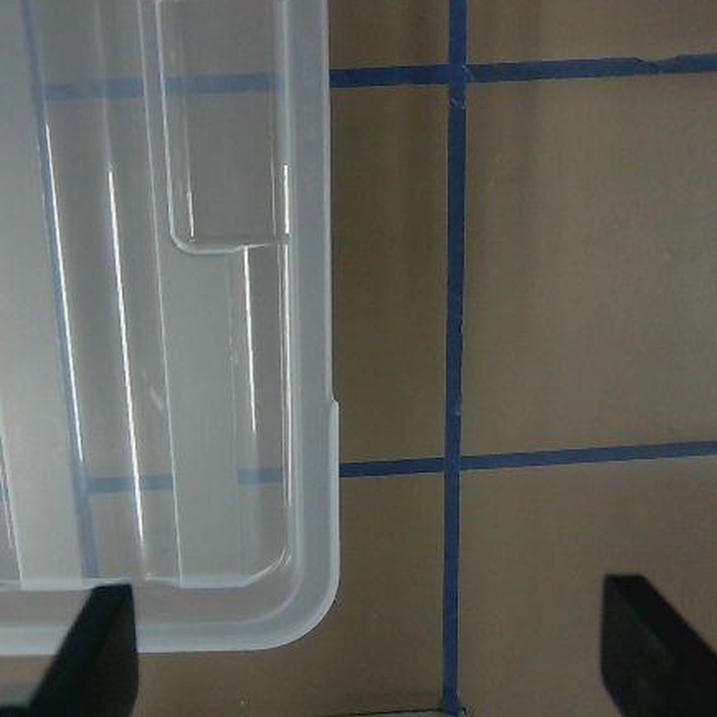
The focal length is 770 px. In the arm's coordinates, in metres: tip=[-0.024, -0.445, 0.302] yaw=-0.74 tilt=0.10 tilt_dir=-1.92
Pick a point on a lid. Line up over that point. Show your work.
Lid: at (52, 154)
Going straight down, the gripper lands at: (321, 376)
Offset right in the image ≈ -0.144 m
Offset up in the image ≈ 0.097 m
Image right, in the arm's axes = (cos(yaw), sin(yaw)) = (cos(-0.74), sin(-0.74)) = (0.738, -0.674)
Image up, in the arm's axes = (-sin(yaw), cos(yaw)) = (0.674, 0.738)
Move = offset right × image right + offset up × image up = -0.144 × (0.738, -0.674) + 0.097 × (0.674, 0.738) = (-0.041, 0.169) m
New position = tip + move = (-0.024, -0.445) + (-0.041, 0.169) = (-0.065, -0.276) m
Distance to move = √((-0.041)² + 0.169²) = 0.174 m
Already lined up (within 0.02 m)? 0.174 ≥ 0.02, so no
